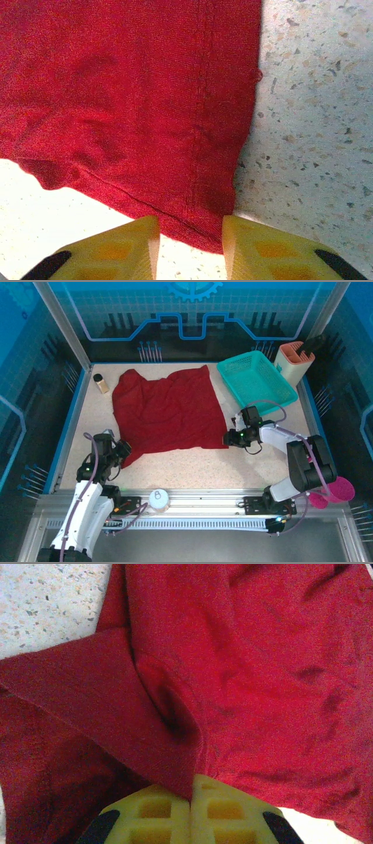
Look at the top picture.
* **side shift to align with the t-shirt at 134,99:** left 1.1 in
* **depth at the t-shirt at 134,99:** 4.4 in
